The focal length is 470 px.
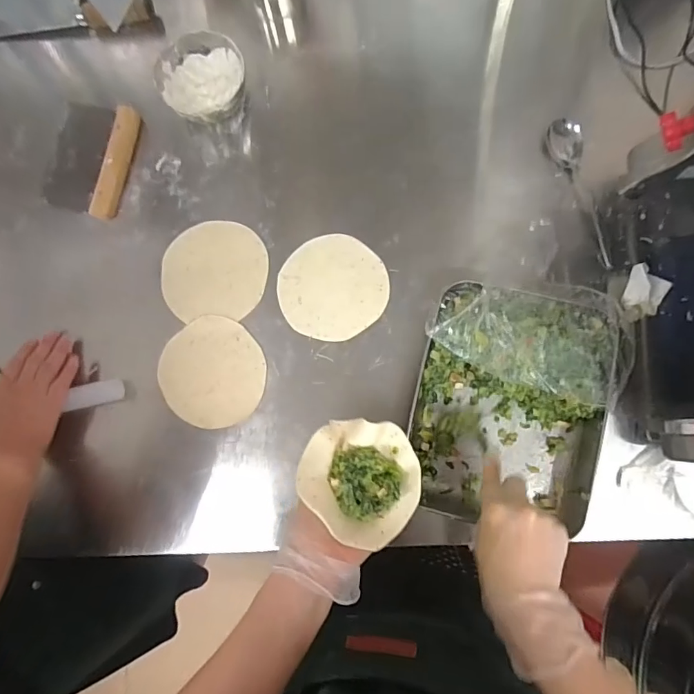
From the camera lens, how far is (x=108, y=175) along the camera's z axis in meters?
0.603

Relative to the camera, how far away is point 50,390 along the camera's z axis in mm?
546

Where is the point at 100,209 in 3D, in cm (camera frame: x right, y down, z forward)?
(-32.0, -17.9, 60.5)

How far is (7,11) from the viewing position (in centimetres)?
71.8

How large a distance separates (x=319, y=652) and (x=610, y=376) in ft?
1.310

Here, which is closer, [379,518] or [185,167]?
[379,518]

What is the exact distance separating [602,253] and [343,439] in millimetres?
377

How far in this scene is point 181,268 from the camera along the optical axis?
23.07 inches

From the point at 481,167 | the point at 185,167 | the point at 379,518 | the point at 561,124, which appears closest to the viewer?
the point at 379,518

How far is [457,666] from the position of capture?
16.42 inches

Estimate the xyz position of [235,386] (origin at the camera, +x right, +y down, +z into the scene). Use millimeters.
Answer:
(-134, 48, 562)

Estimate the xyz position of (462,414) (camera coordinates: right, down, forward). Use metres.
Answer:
(0.126, 0.074, 0.510)

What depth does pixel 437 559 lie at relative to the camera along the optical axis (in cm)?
59.8

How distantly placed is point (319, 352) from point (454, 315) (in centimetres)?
16.7

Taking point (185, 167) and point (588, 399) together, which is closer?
point (588, 399)

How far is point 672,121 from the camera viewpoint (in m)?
0.415

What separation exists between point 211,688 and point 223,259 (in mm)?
437

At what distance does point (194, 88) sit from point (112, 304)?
0.977ft

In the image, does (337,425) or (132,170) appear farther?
(132,170)

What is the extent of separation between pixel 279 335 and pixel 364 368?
0.112 metres

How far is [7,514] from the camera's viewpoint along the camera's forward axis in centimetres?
47.4

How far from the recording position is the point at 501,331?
499mm

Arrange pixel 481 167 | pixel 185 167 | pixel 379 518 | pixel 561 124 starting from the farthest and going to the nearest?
pixel 481 167 → pixel 185 167 → pixel 561 124 → pixel 379 518
